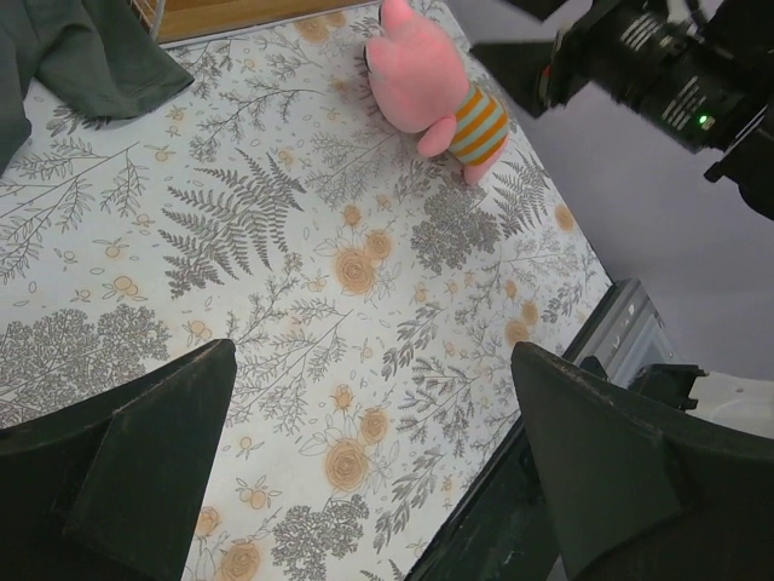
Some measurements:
In photo terms, if a rope tied to the dark grey garment at pixel (87,49) is pulled rightwards, does the dark grey garment at pixel (87,49) move away from the centre or toward the centre? toward the centre
In an image editor, if I drag the pink doll horizontally until it overlaps the gripper, which direction, right or left, do I drag? left
